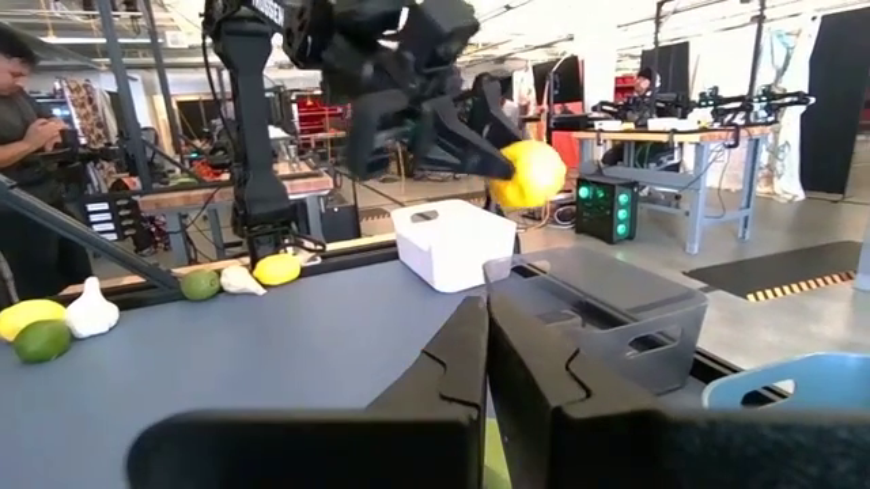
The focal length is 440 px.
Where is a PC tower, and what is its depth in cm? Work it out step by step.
Location: (606, 208)
Edge pixels: (577, 206), (636, 209)
Span in the image = √((636 - 577)² + (209 - 206)²) = 59 px
Physical span ≈ 49.4 cm
Distance from the camera = focal length · physical span / span in the image = 440 · 49.4 / 59 = 368.4 cm
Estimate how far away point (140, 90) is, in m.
3.44
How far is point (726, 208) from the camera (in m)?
3.65
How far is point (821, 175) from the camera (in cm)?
397.8
